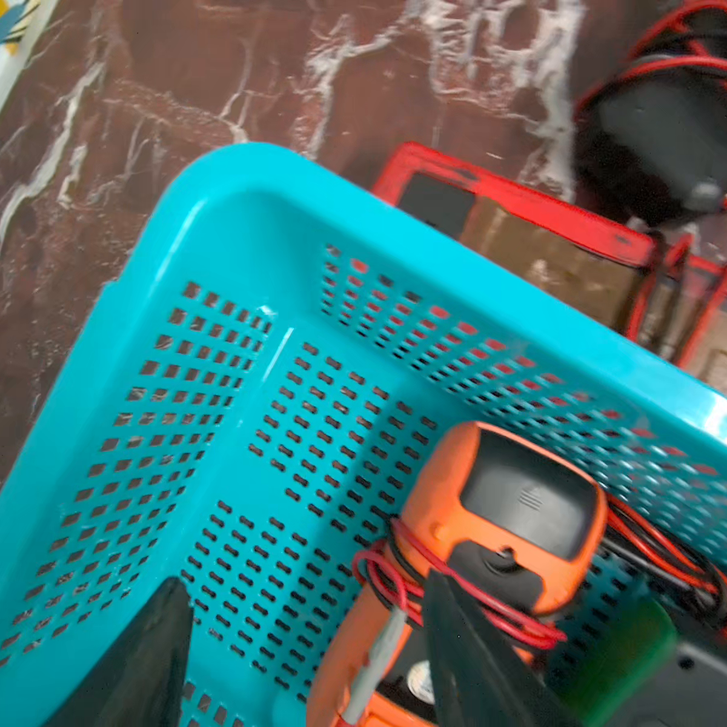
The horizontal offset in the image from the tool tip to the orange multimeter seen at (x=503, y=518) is 84 mm to the right.
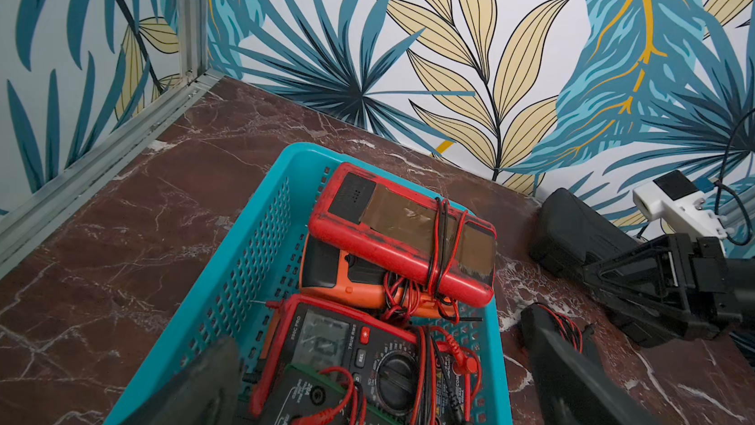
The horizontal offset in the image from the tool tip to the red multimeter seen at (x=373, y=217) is 12 mm to the left.
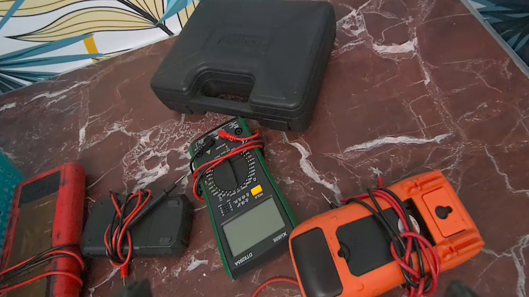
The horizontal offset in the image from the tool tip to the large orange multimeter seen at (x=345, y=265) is 46 mm to the right.
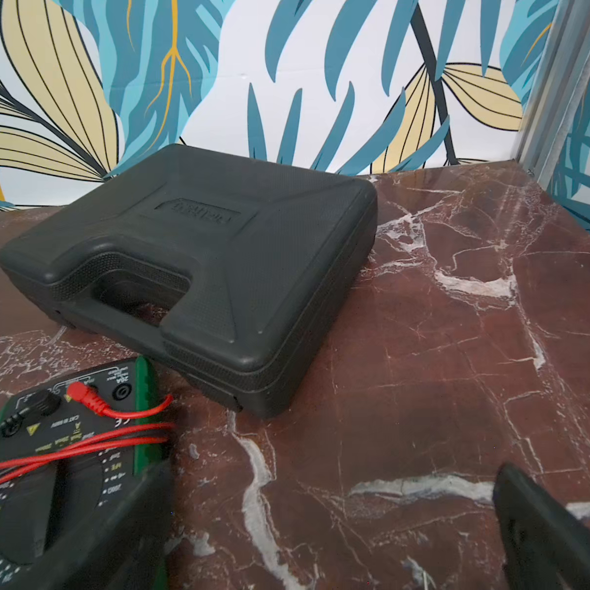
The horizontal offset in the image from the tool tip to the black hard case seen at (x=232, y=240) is 66 mm to the left.
